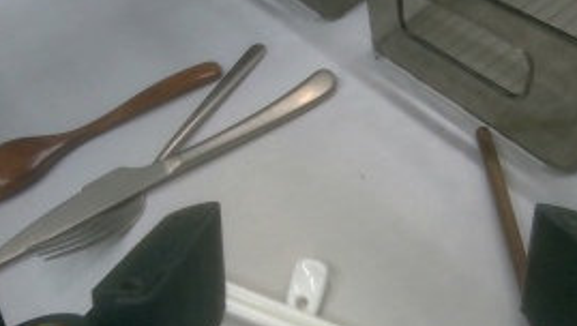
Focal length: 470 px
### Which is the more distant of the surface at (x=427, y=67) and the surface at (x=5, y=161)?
the surface at (x=5, y=161)

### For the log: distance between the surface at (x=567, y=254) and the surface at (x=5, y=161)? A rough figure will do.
32 cm

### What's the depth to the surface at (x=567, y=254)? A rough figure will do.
8 cm

